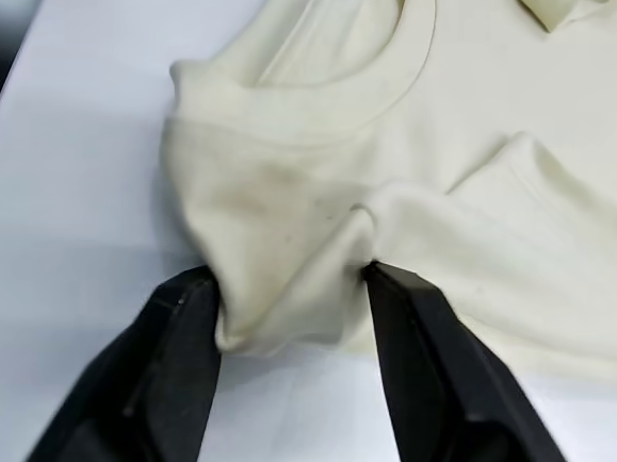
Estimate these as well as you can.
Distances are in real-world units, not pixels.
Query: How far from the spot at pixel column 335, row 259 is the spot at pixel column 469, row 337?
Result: 3.6 centimeters
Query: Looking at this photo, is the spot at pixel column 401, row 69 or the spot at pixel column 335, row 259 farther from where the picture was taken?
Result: the spot at pixel column 401, row 69
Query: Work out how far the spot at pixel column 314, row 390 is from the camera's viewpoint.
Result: 9.5 centimeters
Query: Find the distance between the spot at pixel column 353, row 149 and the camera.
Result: 11.3 centimeters
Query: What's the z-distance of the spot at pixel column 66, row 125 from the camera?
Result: 9.5 centimeters
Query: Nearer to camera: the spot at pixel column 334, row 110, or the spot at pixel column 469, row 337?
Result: the spot at pixel column 469, row 337
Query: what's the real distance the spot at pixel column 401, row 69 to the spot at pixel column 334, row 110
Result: 4.0 centimeters
